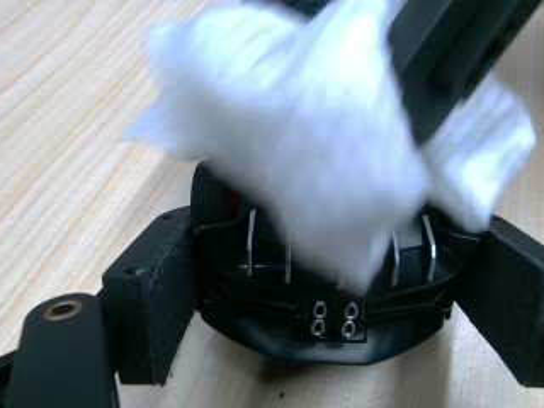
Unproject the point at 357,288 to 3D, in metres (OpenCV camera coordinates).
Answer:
(0.017, 0.017, 0.072)

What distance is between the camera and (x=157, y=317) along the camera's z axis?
0.064 m

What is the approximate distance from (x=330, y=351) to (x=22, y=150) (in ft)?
0.501

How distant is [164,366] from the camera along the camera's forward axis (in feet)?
0.223

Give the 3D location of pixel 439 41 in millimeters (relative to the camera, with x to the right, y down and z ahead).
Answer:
(27, -27, 59)

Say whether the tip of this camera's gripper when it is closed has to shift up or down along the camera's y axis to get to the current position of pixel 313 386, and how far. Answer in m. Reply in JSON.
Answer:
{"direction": "down", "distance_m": 0.044}

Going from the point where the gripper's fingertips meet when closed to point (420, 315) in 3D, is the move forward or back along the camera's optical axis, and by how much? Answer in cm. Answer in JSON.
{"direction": "back", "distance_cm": 3.3}

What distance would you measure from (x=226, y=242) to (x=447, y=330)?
2.97 inches

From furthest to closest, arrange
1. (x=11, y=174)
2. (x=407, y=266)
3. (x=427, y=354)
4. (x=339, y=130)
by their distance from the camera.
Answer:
(x=11, y=174)
(x=427, y=354)
(x=407, y=266)
(x=339, y=130)

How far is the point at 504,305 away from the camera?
0.069 metres

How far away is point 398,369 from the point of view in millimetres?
102

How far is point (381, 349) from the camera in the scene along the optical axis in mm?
79

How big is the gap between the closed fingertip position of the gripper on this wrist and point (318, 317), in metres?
0.043

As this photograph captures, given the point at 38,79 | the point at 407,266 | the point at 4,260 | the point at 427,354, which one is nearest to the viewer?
the point at 407,266

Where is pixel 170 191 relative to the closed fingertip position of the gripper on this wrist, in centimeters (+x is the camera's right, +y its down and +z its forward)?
(-5.4, -1.2, 2.9)

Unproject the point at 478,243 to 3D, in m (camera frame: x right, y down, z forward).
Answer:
(0.042, 0.008, 0.073)

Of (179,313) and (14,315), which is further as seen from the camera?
(14,315)

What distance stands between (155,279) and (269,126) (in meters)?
0.033

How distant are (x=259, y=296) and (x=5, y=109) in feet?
0.542

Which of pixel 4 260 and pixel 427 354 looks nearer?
pixel 427 354

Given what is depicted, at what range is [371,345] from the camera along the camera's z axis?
0.078m

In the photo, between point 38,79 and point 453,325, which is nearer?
point 453,325

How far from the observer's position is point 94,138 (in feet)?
0.524

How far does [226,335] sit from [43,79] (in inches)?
6.58

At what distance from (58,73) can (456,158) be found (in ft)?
0.620

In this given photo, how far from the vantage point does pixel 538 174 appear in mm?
131

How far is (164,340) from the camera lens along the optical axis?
0.220 feet
